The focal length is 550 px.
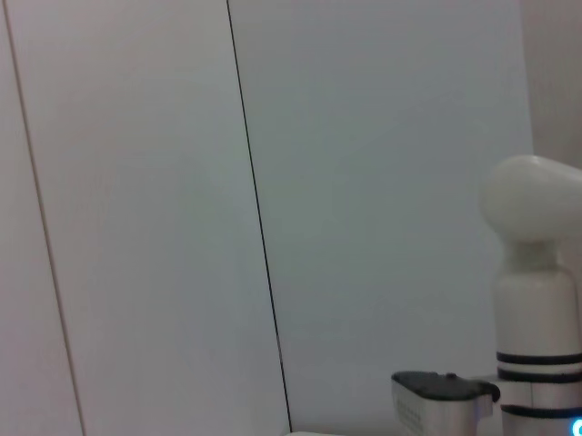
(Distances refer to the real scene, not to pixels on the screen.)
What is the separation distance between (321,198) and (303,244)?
7.4 cm

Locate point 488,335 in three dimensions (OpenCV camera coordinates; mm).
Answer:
(277, 157, 759)

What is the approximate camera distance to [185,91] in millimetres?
696

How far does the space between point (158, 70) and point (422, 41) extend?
346mm

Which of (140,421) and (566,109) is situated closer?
(140,421)

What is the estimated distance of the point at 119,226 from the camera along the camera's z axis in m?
0.57

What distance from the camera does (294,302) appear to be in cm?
82.1

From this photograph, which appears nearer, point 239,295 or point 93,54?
point 93,54

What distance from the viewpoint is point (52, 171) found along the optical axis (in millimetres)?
497

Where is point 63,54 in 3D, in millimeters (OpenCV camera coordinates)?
(-206, -155, 520)

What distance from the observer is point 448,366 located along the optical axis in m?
0.78

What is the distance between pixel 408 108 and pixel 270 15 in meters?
0.24

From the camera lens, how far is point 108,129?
0.57 metres

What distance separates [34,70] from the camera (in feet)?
1.60

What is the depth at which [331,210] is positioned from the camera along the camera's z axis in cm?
79.6

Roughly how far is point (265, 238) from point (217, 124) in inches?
7.18

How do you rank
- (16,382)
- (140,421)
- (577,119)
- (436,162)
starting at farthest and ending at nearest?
(577,119) → (436,162) → (140,421) → (16,382)

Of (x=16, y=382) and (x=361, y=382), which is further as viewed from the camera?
(x=361, y=382)

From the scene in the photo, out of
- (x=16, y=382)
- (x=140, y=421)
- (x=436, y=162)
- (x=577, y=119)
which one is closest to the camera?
(x=16, y=382)

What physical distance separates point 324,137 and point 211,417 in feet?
1.32

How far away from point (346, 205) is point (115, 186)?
34.4cm

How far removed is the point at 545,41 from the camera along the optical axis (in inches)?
62.12

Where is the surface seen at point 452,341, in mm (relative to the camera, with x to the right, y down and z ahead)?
(232, 168, 772)
